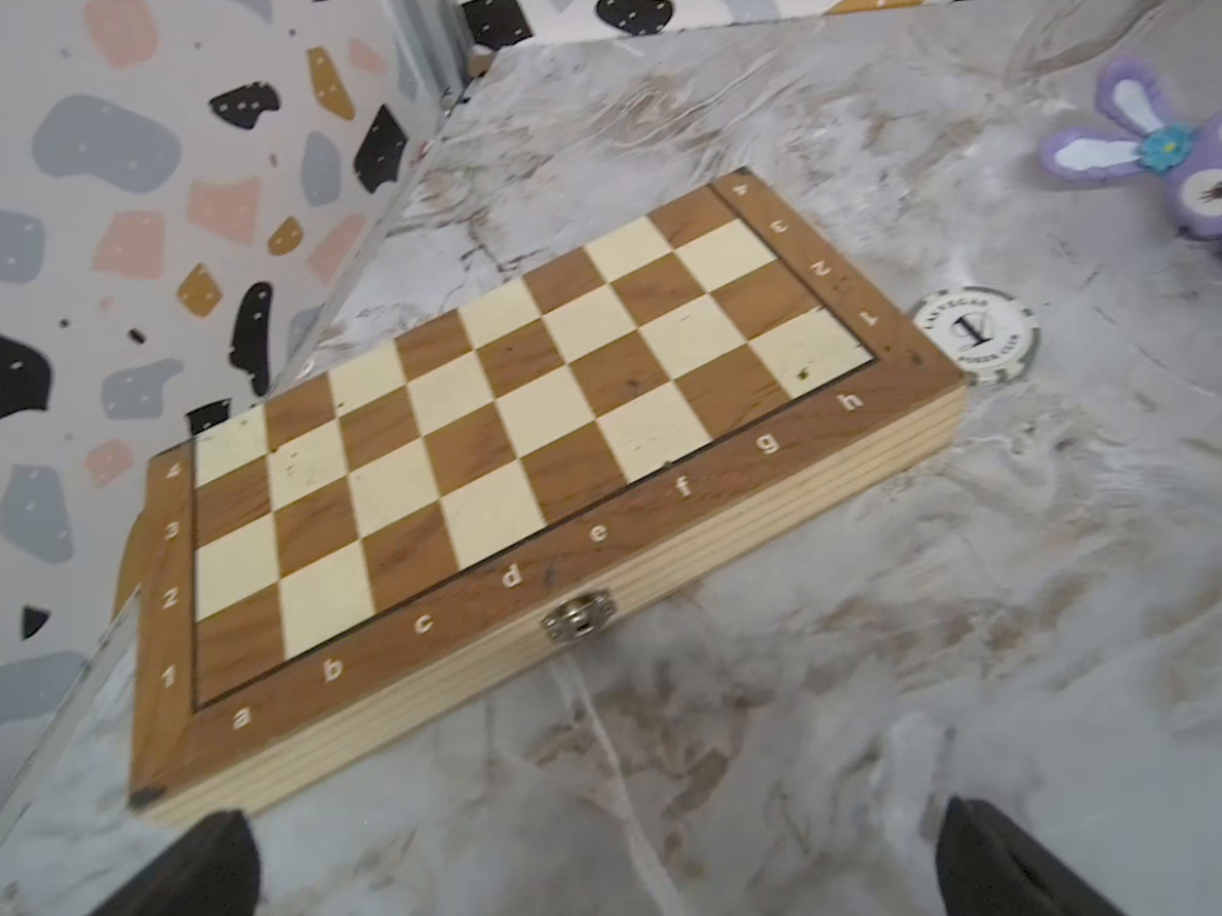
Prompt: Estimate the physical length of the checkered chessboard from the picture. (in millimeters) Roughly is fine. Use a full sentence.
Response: The estimated length of the checkered chessboard is 207 millimeters.

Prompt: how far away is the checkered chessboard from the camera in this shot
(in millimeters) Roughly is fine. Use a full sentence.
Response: The range from the camera to the checkered chessboard is 218 millimeters.

